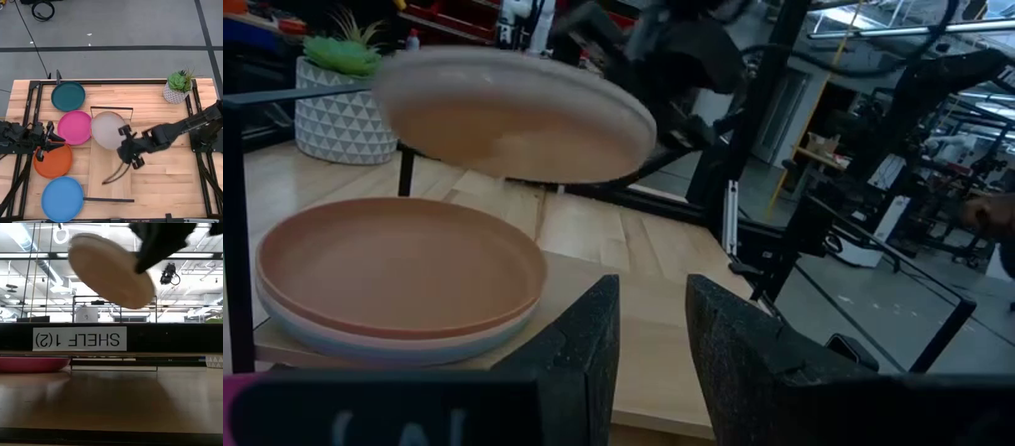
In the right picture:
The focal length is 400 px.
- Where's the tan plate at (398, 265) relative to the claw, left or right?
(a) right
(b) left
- b
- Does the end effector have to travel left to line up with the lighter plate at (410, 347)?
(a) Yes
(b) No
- a
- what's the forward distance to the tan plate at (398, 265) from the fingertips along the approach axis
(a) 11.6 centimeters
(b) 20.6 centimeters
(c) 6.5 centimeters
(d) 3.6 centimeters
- b
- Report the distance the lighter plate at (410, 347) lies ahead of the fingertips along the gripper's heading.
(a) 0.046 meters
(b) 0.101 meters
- b
